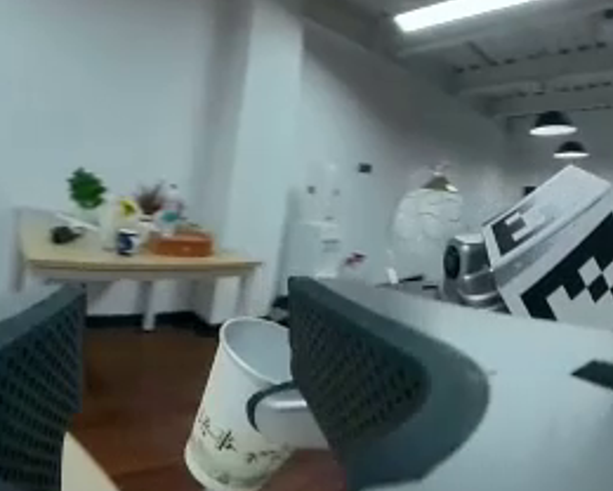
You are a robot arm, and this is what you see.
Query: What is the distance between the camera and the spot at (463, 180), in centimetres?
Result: roughly 648.2 centimetres
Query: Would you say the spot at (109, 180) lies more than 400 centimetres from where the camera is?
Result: no
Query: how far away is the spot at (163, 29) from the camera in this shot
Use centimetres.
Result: roughly 198.3 centimetres
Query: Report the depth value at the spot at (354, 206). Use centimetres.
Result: roughly 409.5 centimetres
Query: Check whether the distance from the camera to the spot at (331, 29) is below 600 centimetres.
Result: yes
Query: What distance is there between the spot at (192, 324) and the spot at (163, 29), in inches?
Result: roughly 87.1 inches
